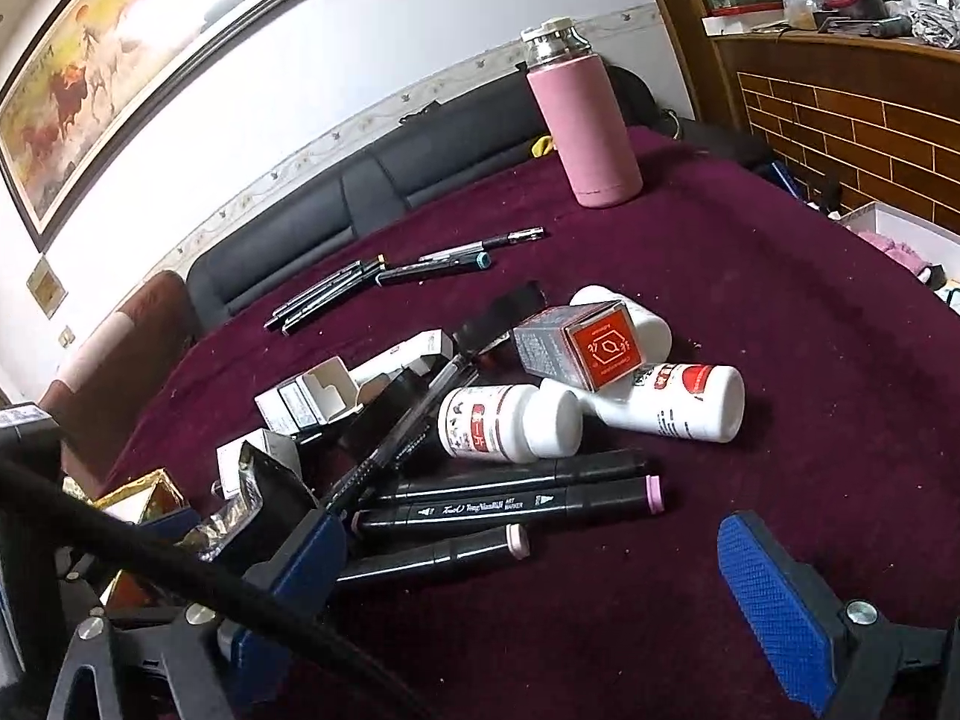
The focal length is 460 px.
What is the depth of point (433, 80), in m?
1.360
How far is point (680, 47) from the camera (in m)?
1.149
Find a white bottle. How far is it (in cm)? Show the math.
Pixel: (515, 422)
Edges: (510, 384), (510, 462)
Apparent size = 462 − 384 = 78 px
Physical size ≈ 3.5 cm
Distance = focal length × physical size ÷ apparent size = 460 × 3.5 ÷ 78 = 20.6 cm
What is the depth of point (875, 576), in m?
0.113
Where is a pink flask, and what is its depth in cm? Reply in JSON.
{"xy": [569, 79], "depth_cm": 32.5}
